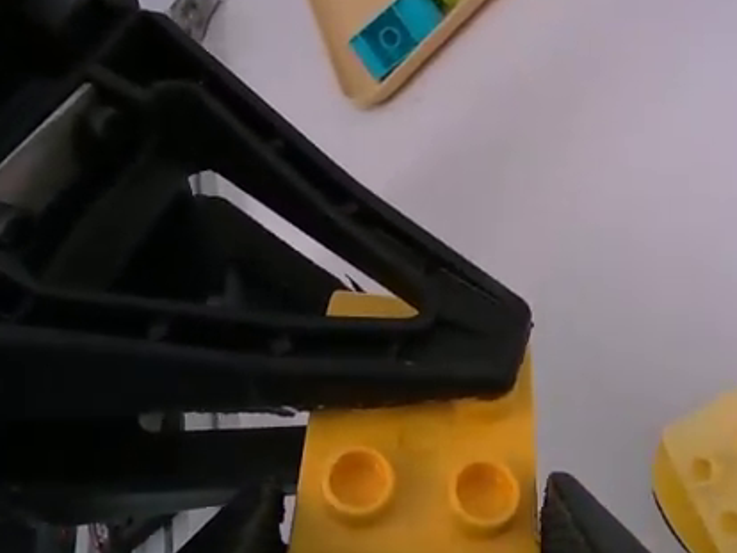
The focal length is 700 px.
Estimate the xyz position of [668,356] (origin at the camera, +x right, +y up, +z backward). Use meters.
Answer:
(0.114, -0.030, -0.259)

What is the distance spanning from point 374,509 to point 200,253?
76 millimetres

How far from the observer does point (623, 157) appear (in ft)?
1.008

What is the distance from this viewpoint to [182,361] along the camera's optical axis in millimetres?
83

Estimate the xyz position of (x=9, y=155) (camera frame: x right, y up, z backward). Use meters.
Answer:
(-0.044, 0.015, -0.088)

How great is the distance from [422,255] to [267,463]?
42 millimetres

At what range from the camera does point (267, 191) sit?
0.355 ft

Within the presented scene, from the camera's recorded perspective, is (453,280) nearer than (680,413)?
Yes

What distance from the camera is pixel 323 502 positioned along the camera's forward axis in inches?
3.34

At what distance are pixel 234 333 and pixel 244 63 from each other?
2.049 feet

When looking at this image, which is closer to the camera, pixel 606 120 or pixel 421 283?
pixel 421 283

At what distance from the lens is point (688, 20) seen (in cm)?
30.8

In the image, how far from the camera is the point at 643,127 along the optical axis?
0.305m

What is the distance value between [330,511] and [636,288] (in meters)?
0.227

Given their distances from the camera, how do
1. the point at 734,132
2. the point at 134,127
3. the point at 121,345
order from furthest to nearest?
the point at 734,132
the point at 134,127
the point at 121,345

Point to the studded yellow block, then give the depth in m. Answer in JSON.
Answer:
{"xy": [417, 534], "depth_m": 0.083}

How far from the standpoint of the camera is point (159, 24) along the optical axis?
0.108 meters

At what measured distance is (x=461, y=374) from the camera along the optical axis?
0.290 feet
